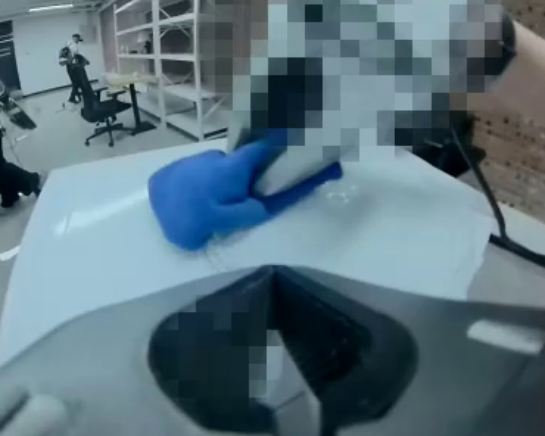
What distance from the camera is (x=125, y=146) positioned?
7.310ft

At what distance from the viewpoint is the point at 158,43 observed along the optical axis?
189.5 cm

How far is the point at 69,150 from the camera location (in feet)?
6.824

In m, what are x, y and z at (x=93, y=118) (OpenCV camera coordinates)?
(-2.076, -1.019, 1.907)

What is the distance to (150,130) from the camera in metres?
2.565

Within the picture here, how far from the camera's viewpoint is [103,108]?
1.915 m

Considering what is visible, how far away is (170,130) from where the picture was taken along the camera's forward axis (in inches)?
101.17

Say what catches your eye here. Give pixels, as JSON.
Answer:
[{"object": "cloth", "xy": [204, 199]}, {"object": "plate", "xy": [388, 214]}]

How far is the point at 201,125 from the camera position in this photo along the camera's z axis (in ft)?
6.780

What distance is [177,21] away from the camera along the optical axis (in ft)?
4.981
